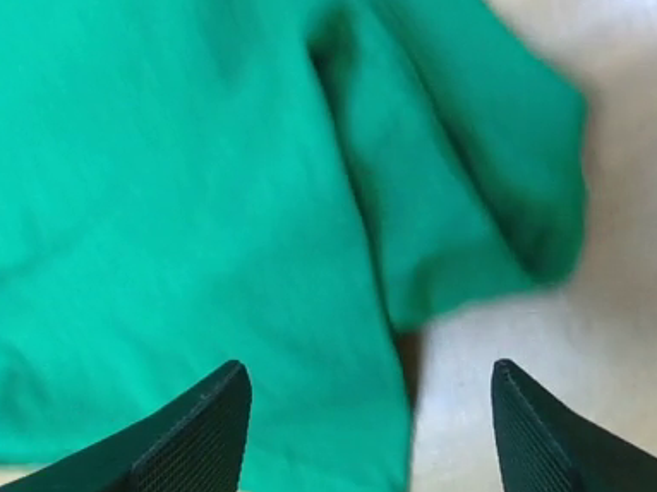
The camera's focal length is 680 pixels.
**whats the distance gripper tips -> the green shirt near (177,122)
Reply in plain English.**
The distance from the fingertips to the green shirt is 11.0cm.

